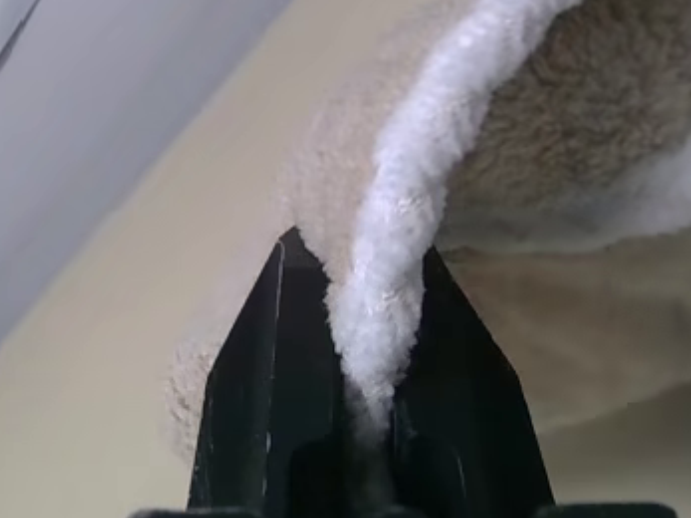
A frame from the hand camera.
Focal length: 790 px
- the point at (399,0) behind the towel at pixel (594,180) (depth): 523 millimetres
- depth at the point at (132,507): 473 millimetres
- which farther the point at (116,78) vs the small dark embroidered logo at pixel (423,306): can't see any small dark embroidered logo
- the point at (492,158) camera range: 129 millimetres
